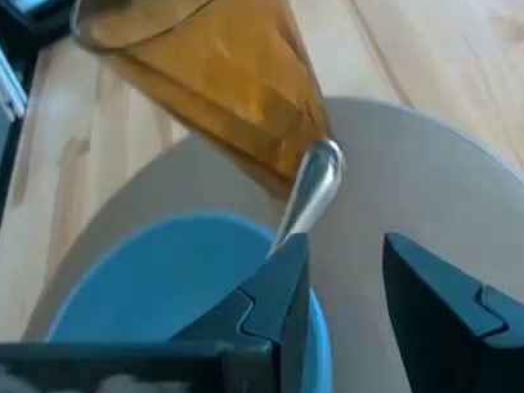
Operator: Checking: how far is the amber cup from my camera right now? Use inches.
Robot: 5.8 inches
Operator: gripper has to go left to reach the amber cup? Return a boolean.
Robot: true
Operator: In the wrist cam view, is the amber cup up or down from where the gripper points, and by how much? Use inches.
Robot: up by 2.1 inches
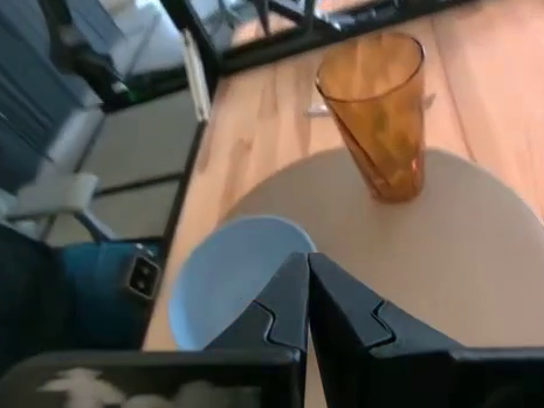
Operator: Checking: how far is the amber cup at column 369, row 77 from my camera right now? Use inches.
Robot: 14.0 inches
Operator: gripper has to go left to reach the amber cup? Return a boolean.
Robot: false
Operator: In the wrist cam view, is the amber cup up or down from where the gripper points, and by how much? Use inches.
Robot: up by 1.8 inches
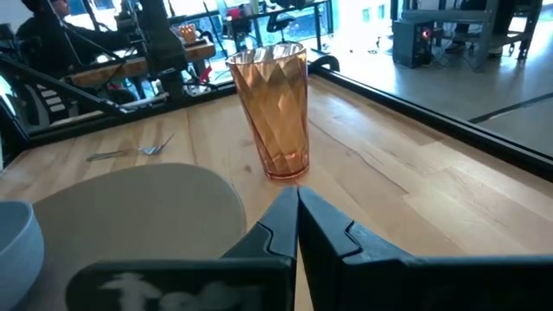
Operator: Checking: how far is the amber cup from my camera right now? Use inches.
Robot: 11.5 inches
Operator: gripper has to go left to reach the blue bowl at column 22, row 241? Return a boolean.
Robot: true
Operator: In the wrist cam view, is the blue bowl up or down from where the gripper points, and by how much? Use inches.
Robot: down by 4.0 inches
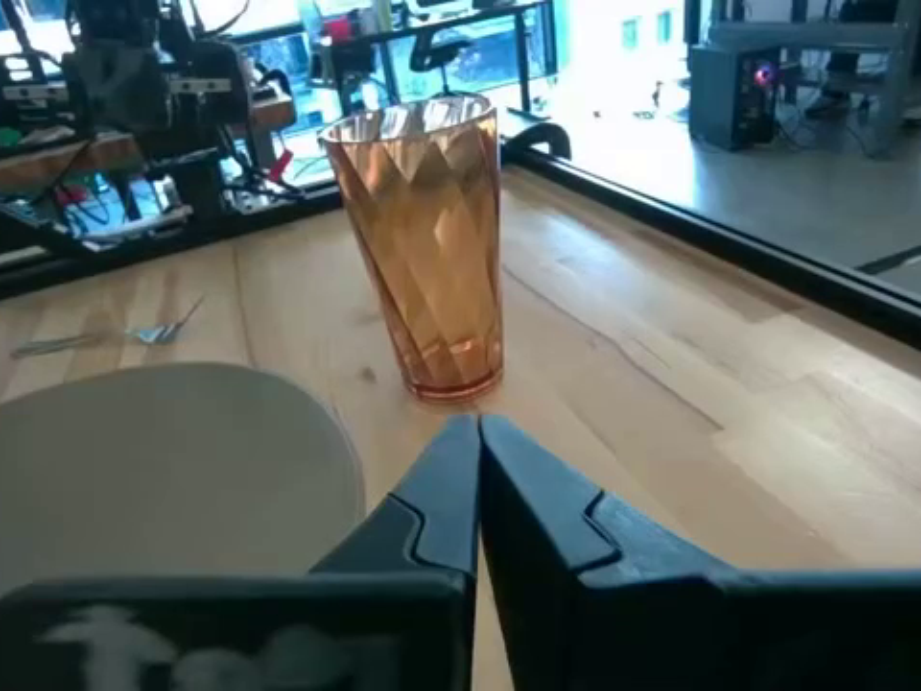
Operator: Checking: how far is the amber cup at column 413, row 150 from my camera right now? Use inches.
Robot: 11.5 inches
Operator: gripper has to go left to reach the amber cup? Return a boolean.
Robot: true
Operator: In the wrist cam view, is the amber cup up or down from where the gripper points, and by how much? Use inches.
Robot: up by 1.4 inches
